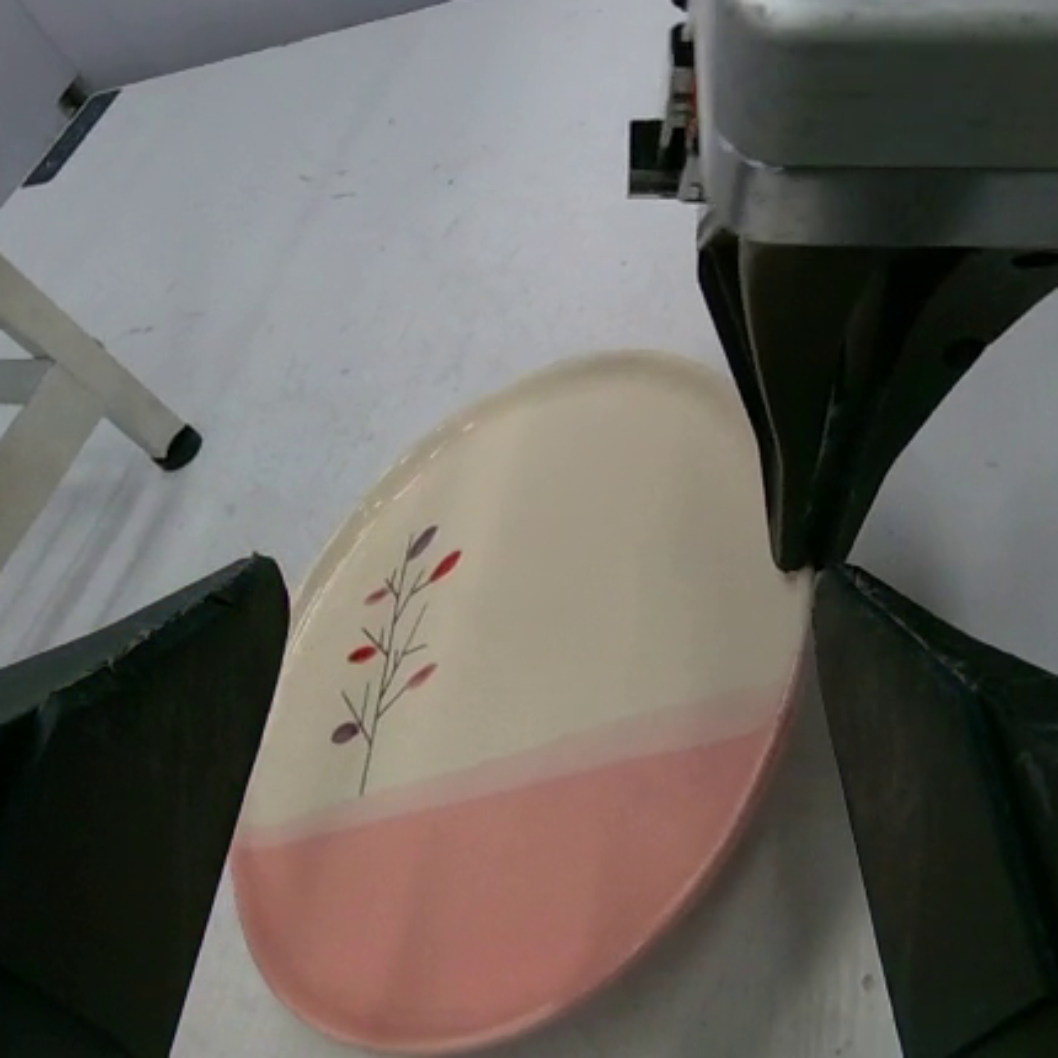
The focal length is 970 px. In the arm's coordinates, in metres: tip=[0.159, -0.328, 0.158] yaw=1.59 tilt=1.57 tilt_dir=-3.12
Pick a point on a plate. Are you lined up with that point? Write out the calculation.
Plate: pixel (535, 702)
Going straight down, the gripper lands at: (714, 833)
Error right in the picture ≈ -0.055 m
Error up in the picture ≈ 0.050 m
Picture right, in the arm's axes = (cos(yaw), sin(yaw)) = (cos(1.59), sin(1.59)) = (-0.019, 1.000)
Picture up, in the arm's axes = (-sin(yaw), cos(yaw)) = (-1.000, -0.019)
Move = error right × picture right + error up × picture up = -0.055 × (-0.019, 1.000) + 0.050 × (-1.000, -0.019) = (-0.049, -0.056) m
Goal = tip + move = (0.159, -0.328) + (-0.049, -0.056) = (0.110, -0.384) m
Length of the move = √((-0.049)² + (-0.056)²) = 0.074 m
Lined up (within 0.02 m)? 0.074 ≥ 0.02, so no
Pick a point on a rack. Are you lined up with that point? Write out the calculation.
Rack: pixel (70, 382)
Going straight down, the gripper lands at: (714, 833)
Error right in the picture ≈ -0.239 m
Error up in the picture ≈ 0.191 m
Picture right, in the arm's axes = (cos(yaw), sin(yaw)) = (cos(1.59), sin(1.59)) = (-0.019, 1.000)
Picture up, in the arm's axes = (-sin(yaw), cos(yaw)) = (-1.000, -0.019)
Move = error right × picture right + error up × picture up = -0.239 × (-0.019, 1.000) + 0.191 × (-1.000, -0.019) = (-0.186, -0.243) m
Goal = tip + move = (0.159, -0.328) + (-0.186, -0.243) = (-0.027, -0.571) m
Length of the move = √((-0.186)² + (-0.243)²) = 0.306 m
Lined up (within 0.02 m)? 0.306 ≥ 0.02, so no
